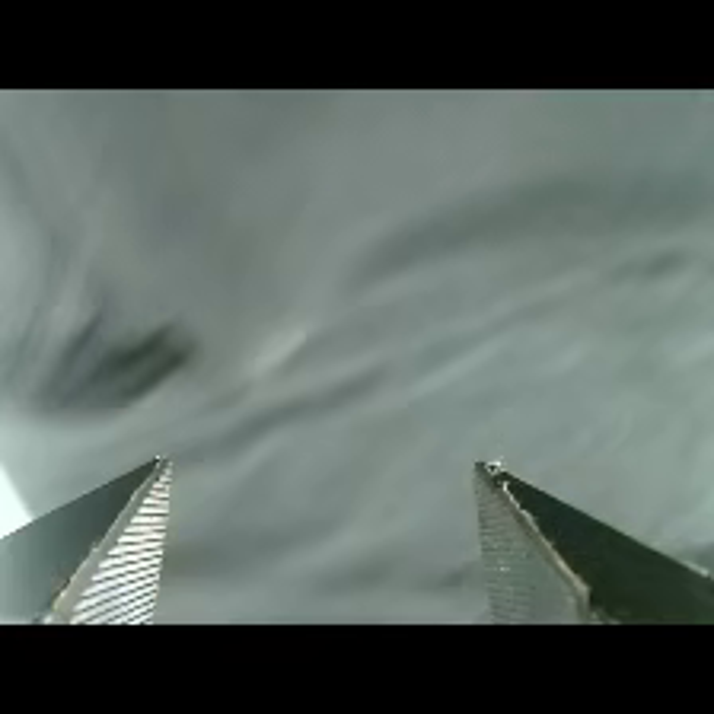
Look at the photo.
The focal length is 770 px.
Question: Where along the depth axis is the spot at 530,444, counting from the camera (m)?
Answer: The spot at 530,444 sits about 0.274 m away.

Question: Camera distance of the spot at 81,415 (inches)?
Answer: 8.1 in, roughly.

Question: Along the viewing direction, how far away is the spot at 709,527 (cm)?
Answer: About 35.0 cm.

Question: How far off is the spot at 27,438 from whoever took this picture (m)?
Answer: Roughly 0.204 m from the viewpoint.

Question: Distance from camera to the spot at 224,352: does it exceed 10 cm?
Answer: yes

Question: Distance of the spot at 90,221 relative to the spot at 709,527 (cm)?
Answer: My estimate is 30.5 cm.

